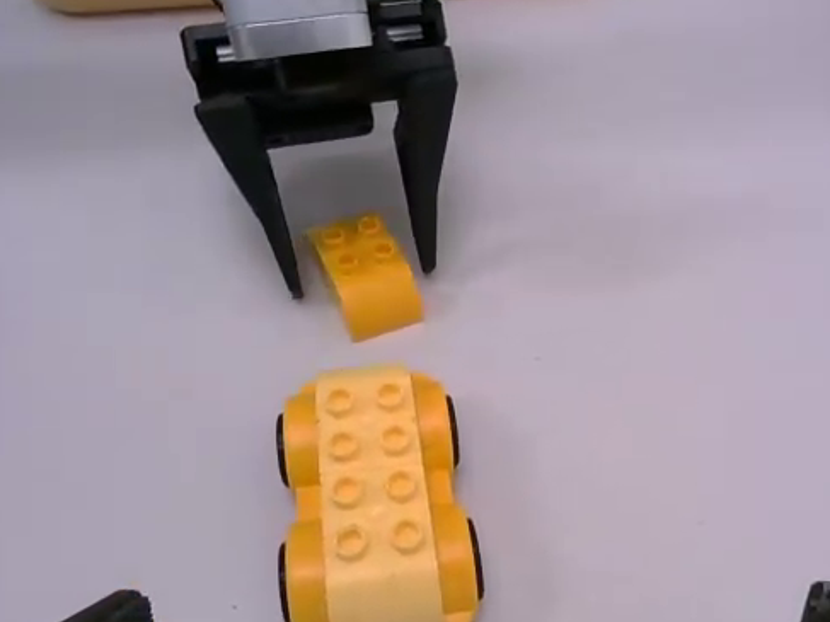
Of the two, the yellow block at <363, 263> and the yellow car, which one is farther back? Answer in a sentence. Out of the yellow block at <363, 263> and the yellow car, the one further from the camera is the yellow block.
Would a 0.83 inches slot accommodate the yellow block at <363, 263> widthwise? Write 1 for yes and 0 for no. 0
